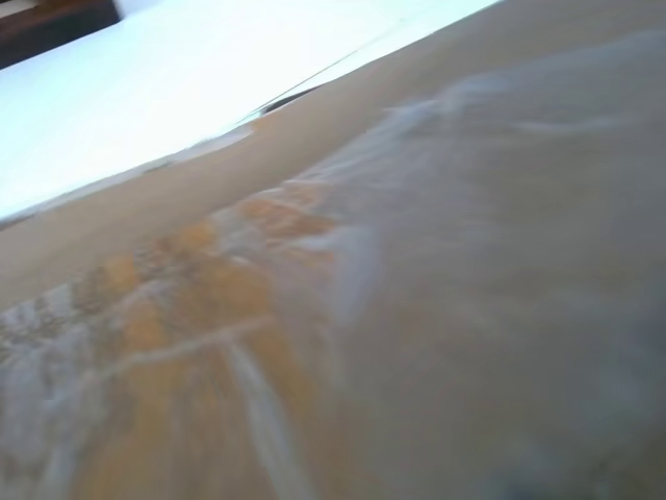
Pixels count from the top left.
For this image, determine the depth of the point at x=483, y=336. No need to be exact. It's 0.14 m away.
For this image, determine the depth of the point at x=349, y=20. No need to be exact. It's 0.34 m away.
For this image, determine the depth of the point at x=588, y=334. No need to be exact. It's 0.14 m away.
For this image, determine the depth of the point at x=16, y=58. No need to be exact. It's 0.28 m away.
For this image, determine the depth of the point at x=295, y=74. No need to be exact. It's 0.28 m away.
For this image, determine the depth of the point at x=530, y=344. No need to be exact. It's 0.14 m away.
